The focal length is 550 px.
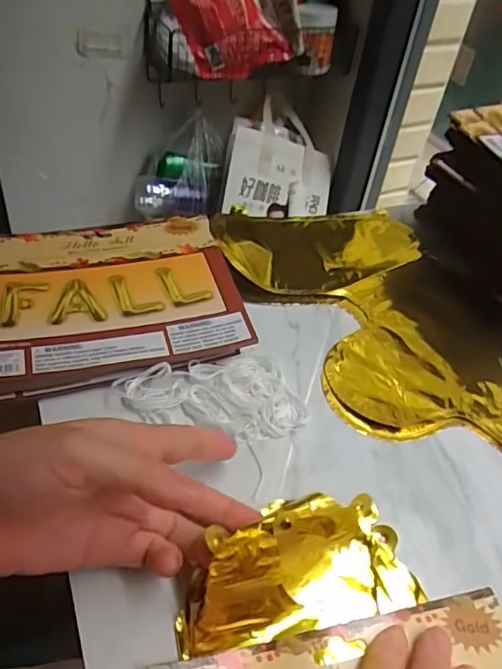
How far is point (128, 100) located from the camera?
958mm

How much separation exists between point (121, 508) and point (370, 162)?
85.8cm

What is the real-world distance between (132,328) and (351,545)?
0.677 feet

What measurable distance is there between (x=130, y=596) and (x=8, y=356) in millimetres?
177

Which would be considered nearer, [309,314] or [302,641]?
[302,641]

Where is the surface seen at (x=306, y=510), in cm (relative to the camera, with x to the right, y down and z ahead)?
(3.0, 9.7, 30.4)

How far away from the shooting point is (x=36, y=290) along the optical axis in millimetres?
413

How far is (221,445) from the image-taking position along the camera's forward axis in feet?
1.06

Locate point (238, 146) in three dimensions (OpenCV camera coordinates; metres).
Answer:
(-0.021, -0.320, 0.940)

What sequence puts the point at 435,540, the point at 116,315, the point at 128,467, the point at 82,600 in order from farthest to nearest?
the point at 116,315 → the point at 435,540 → the point at 82,600 → the point at 128,467

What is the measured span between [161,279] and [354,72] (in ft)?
2.13

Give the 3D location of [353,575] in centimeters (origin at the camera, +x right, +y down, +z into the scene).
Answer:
(5.7, 13.4, 30.9)

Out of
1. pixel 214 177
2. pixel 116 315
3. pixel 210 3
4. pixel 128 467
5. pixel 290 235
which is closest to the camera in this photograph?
pixel 128 467

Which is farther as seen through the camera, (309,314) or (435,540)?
(309,314)

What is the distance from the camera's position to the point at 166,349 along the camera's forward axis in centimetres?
38.6

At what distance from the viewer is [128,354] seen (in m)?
0.38

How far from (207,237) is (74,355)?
0.534ft

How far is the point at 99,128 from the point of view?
1.03 metres

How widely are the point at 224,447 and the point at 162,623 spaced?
0.318 feet

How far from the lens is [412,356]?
0.43 metres

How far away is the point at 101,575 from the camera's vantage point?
10.76 inches

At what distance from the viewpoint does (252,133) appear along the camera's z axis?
3.048ft

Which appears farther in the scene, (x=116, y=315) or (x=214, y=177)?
(x=214, y=177)
